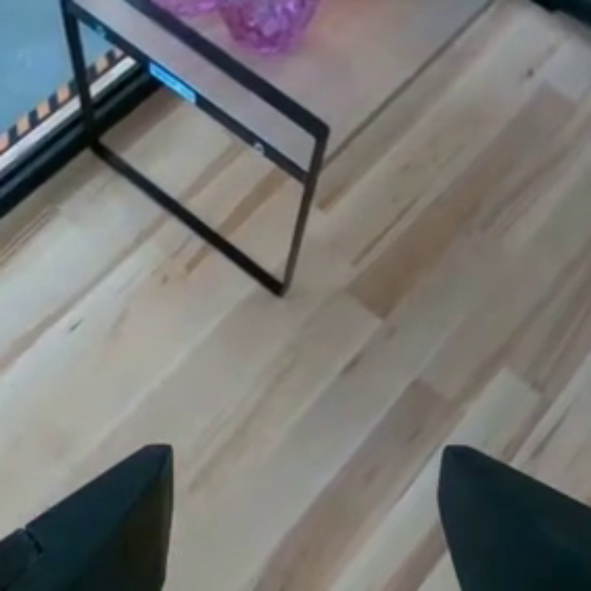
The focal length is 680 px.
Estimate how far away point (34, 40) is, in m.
1.69
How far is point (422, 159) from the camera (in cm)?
56.6
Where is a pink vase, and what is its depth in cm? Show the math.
Position in the image: (280, 21)
Opposite edges: (222, 15), (312, 15)
Size in the image = 312 - 222 = 90 px
Actual size ≈ 5.2 cm
Depth = focal length * actual size / size in the image = 680 * 5.2 / 90 = 39.3 cm
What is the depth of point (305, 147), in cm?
36.4
